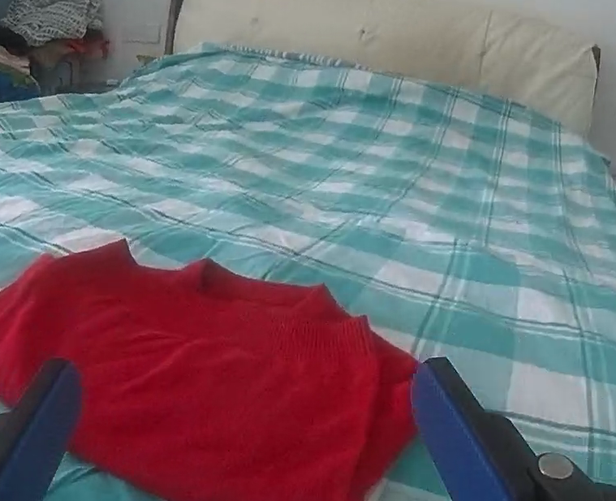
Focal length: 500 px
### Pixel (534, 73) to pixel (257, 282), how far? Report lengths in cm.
Around 139 cm

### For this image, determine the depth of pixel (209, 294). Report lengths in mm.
Around 497 mm

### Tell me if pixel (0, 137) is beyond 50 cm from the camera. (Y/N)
Y

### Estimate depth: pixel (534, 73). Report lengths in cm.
Around 146 cm

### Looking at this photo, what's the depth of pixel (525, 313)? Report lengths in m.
Around 0.53 m

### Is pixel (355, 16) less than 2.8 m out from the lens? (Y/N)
Y

